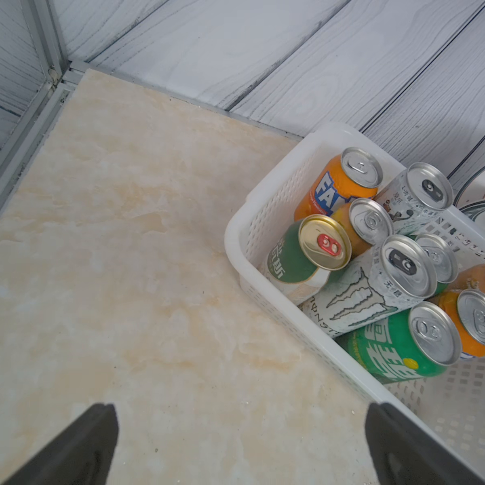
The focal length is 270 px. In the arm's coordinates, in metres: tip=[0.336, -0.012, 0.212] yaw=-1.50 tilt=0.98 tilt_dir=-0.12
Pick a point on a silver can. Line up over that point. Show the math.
Silver can: pixel (387, 280)
Going straight down, the gripper lands at: (175, 405)
Gap right in the picture ≈ 0.149 m
Gap up in the picture ≈ 0.085 m
Picture right, in the arm's axes = (cos(yaw), sin(yaw)) = (cos(-1.50), sin(-1.50)) = (0.071, -0.997)
Picture up, in the arm's axes = (-sin(yaw), cos(yaw)) = (0.997, 0.071)
Move = gap right × picture right + gap up × picture up = 0.149 × (0.071, -0.997) + 0.085 × (0.997, 0.071) = (0.095, -0.143) m
Target = tip + move = (0.336, -0.012) + (0.095, -0.143) = (0.431, -0.155) m
Length of the move = √(0.095² + (-0.143)²) = 0.172 m
Lined up to begin with (within 0.02 m)? 0.172 ≥ 0.02, so no
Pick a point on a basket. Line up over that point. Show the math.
Basket: pixel (452, 403)
Going straight down, the gripper lands at: (175, 405)
Gap right in the picture ≈ 0.286 m
Gap up in the picture ≈ 0.002 m
Picture right, in the arm's axes = (cos(yaw), sin(yaw)) = (cos(-1.50), sin(-1.50)) = (0.071, -0.997)
Picture up, in the arm's axes = (-sin(yaw), cos(yaw)) = (0.997, 0.071)
Move = gap right × picture right + gap up × picture up = 0.286 × (0.071, -0.997) + 0.002 × (0.997, 0.071) = (0.022, -0.285) m
Target = tip + move = (0.336, -0.012) + (0.022, -0.285) = (0.358, -0.297) m
Length of the move = √(0.022² + (-0.285)²) = 0.286 m
Lined up to begin with (within 0.02 m)? 0.286 ≥ 0.02, so no
